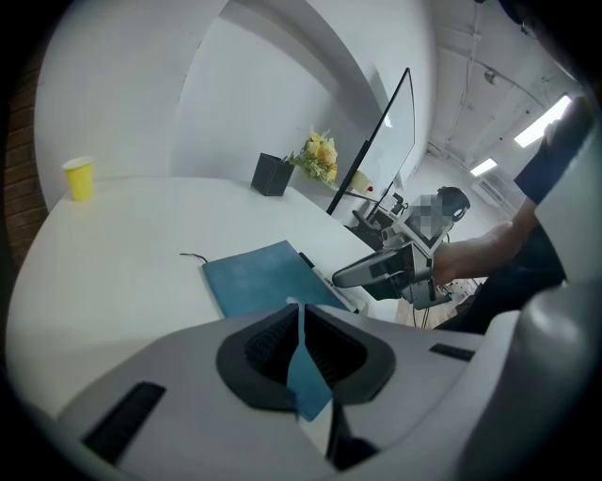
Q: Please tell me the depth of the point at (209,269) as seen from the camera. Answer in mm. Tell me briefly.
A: It's roughly 169 mm from the lens.
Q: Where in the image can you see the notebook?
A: (259,280)
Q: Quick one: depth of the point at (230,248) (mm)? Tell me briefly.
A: 224 mm.
